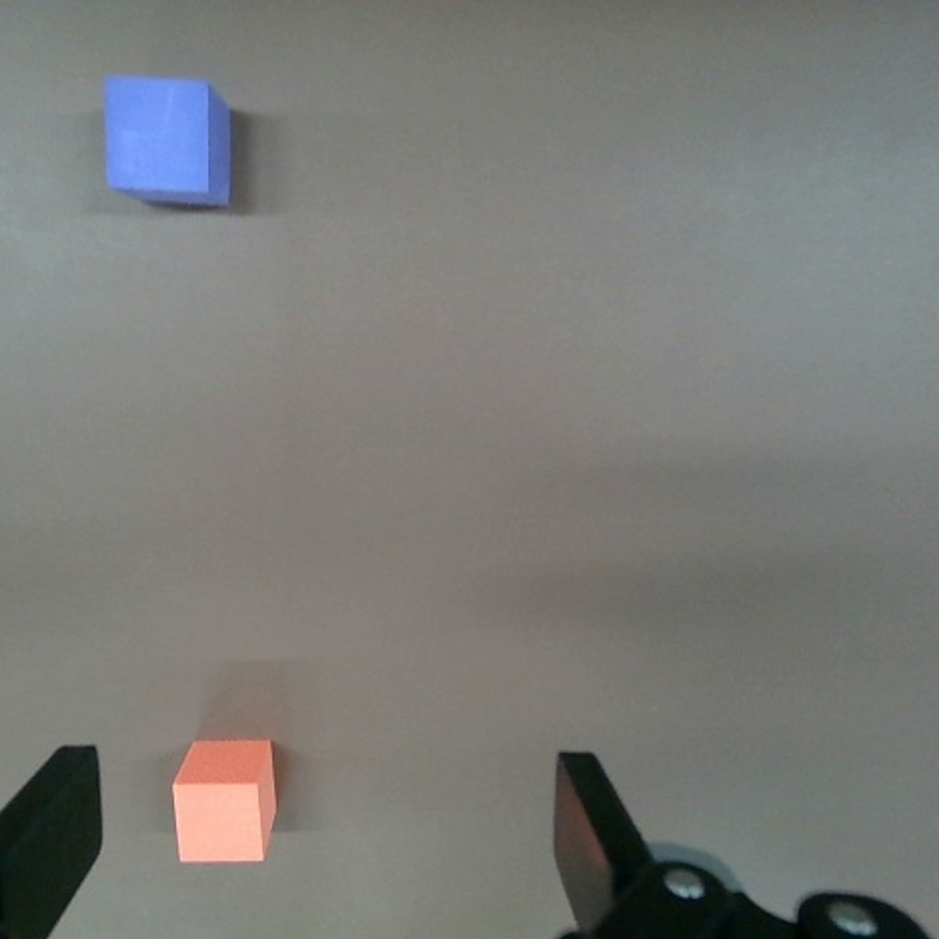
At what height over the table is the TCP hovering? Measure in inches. 15.3
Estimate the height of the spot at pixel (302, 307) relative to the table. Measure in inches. 0.0
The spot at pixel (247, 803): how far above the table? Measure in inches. 2.1
